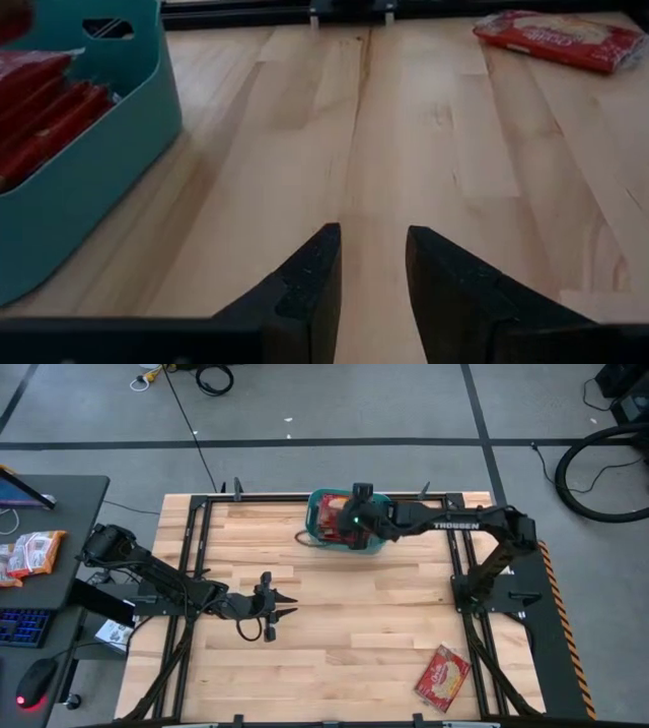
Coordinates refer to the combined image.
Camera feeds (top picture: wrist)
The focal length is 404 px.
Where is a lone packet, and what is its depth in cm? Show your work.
Position in the image: (558, 37)
Opposite edges: (478, 23), (631, 54)
Span in pixels = √((631 - 478)² + (54 - 23)²) = 156 px
Physical span ≈ 16.9 cm
Depth = focal length · physical span / span in pixels = 404 · 16.9 / 156 = 43.8 cm
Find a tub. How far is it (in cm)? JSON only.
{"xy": [80, 184], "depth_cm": 27.9}
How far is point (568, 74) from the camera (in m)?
0.42
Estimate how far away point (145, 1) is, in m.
0.35
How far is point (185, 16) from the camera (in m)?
0.60
